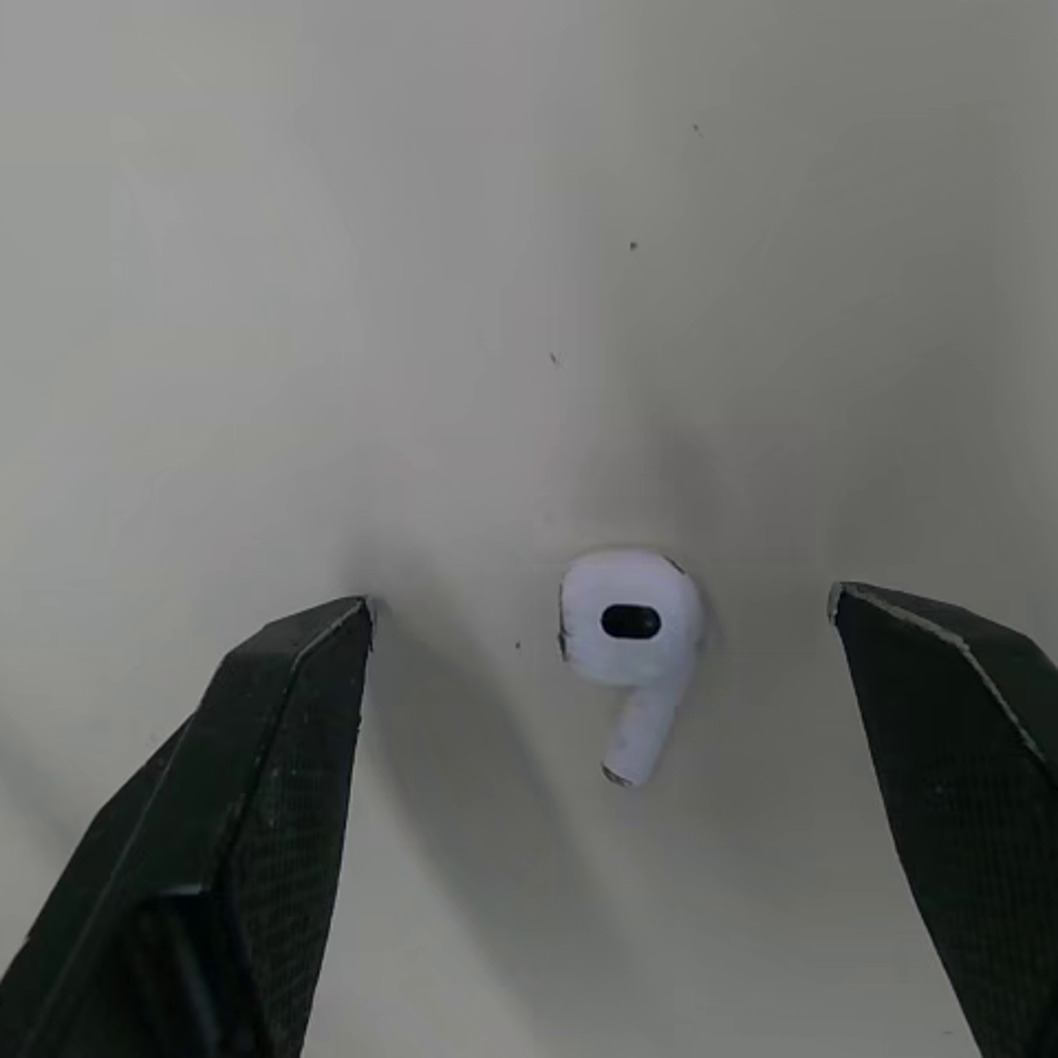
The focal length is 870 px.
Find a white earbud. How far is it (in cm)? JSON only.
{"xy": [633, 616], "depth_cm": 10.2}
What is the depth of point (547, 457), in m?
0.10
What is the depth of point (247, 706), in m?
0.07
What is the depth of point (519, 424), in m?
0.10
